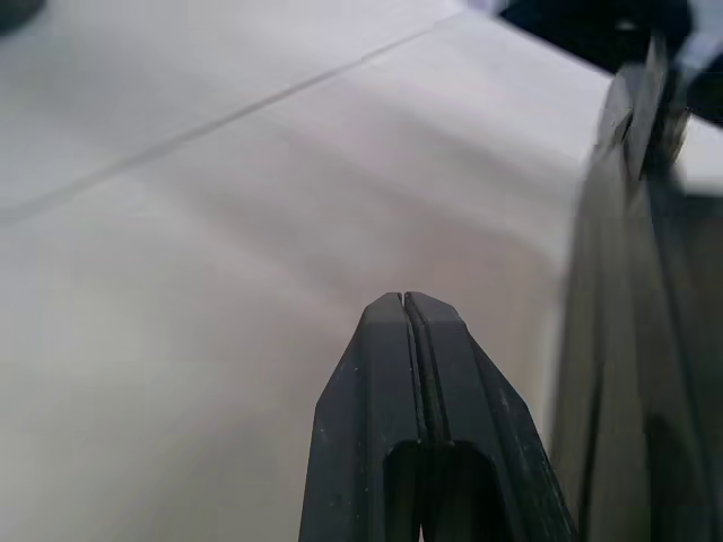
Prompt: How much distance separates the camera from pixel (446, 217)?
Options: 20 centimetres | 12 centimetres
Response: 20 centimetres

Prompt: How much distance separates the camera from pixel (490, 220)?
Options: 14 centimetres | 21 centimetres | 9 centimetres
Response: 21 centimetres

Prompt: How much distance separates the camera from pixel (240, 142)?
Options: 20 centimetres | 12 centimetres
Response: 20 centimetres

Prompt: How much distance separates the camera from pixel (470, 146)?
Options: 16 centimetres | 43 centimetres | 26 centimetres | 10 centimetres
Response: 26 centimetres

